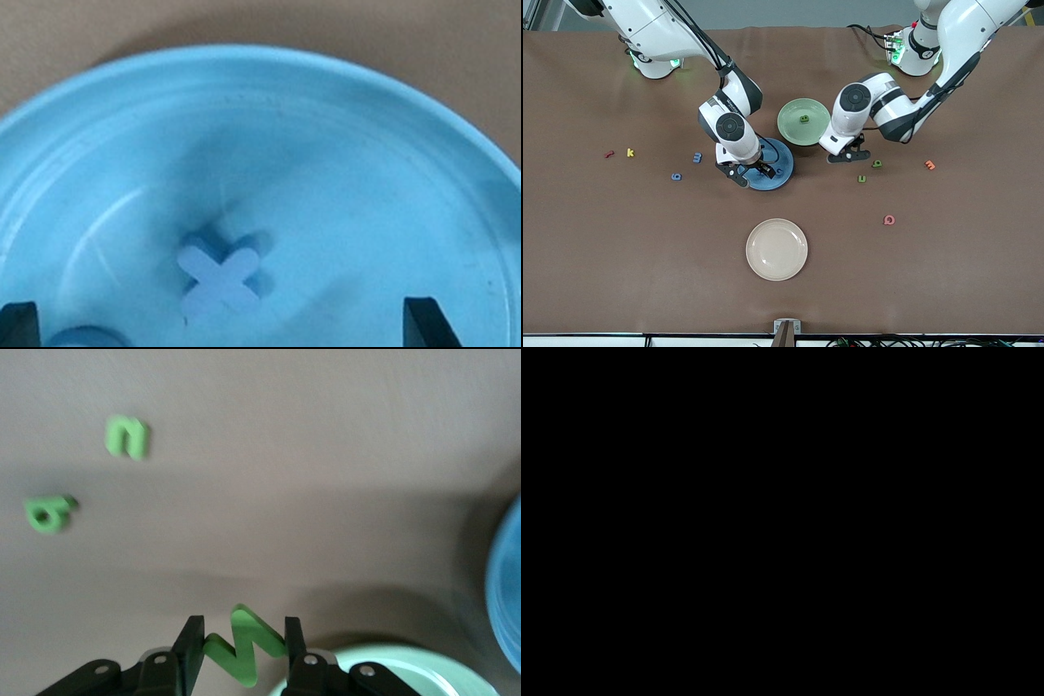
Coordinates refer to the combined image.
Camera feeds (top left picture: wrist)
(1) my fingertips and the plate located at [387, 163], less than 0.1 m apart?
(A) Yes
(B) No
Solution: (A) Yes
